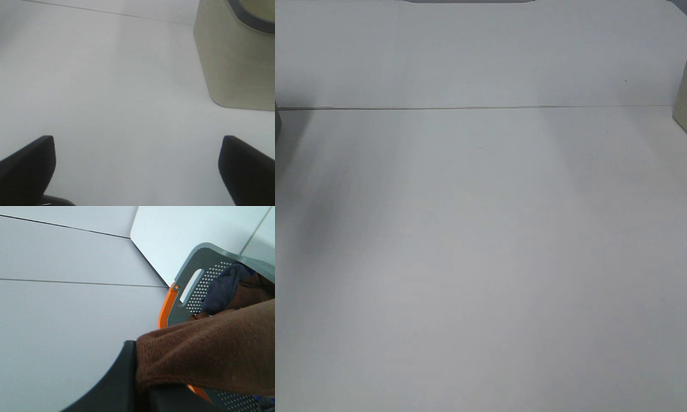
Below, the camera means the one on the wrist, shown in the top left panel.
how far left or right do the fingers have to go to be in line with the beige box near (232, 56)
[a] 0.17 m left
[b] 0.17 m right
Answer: b
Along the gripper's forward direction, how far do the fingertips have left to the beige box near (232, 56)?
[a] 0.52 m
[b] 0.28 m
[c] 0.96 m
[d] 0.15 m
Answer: b
